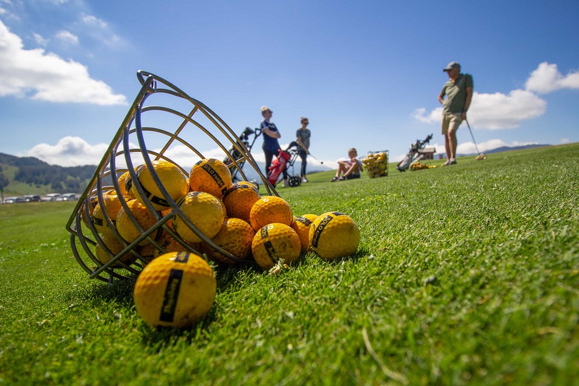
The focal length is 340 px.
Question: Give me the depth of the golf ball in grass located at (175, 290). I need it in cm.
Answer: around 17.3 cm

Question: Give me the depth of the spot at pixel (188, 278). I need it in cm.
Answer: around 17.6 cm

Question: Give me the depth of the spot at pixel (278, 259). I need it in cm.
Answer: around 21.0 cm

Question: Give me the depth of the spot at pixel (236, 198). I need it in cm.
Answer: around 24.2 cm

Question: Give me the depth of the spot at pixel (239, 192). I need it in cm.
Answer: around 24.3 cm

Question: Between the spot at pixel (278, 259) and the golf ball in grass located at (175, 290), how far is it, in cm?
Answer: around 6.3 cm

